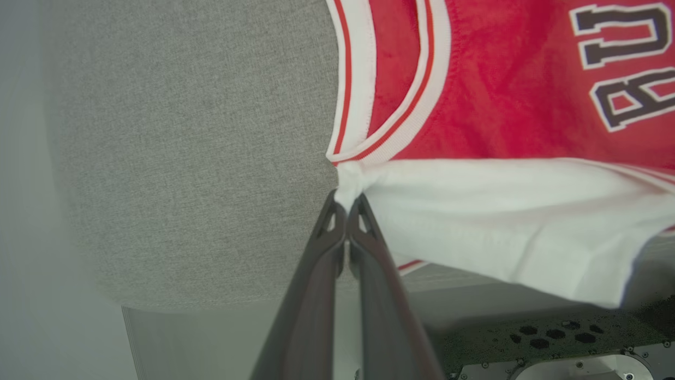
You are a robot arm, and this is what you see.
(1) How far into the scene is the point at (373, 156), counting from the camera? Tell me briefly.
Solution: Close to 16.1 centimeters.
(2) Looking at this photo, would you say the point at (230, 254) is nearer to the camera than the point at (242, 37)? Reply YES or NO.
Solution: NO
(3) Would you say the point at (520, 66) sits under 30 centimeters away from the camera? Reply YES or NO.
Solution: YES
(4) What is the depth value of the point at (222, 30)? Tell me briefly.
Solution: Depth: 17.5 centimeters.
(5) 30 centimeters — is the point at (119, 160) closer than that to the camera? Reply YES or NO.
Solution: YES
(6) Report the depth value at the point at (196, 191). Tell me briefly.
Solution: About 19.5 centimeters.
(7) Checking: how far is the point at (222, 30) from the point at (373, 156)? Tell me briefly.
Solution: My estimate is 13.4 centimeters.
